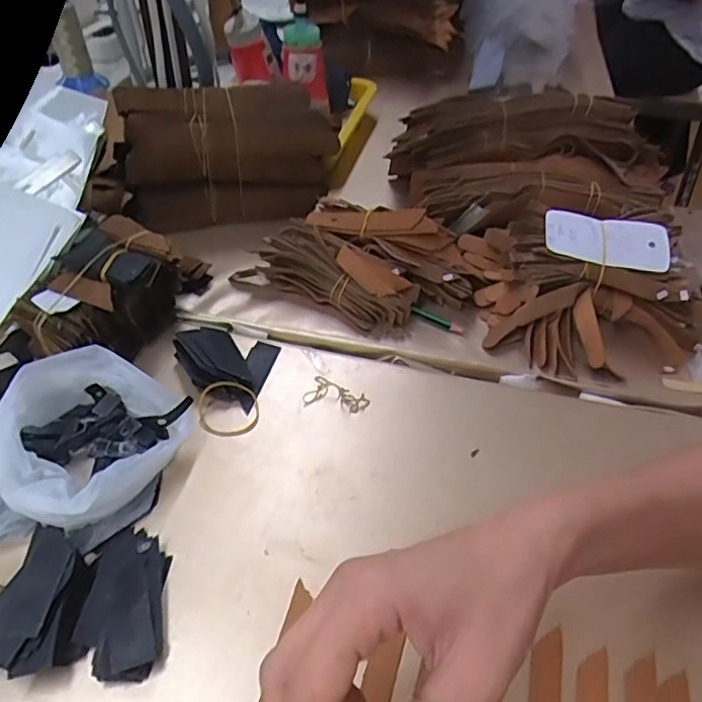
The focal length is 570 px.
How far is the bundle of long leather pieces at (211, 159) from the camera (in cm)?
60.1
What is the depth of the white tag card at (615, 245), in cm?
50.0
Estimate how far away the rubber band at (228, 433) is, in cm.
44.0
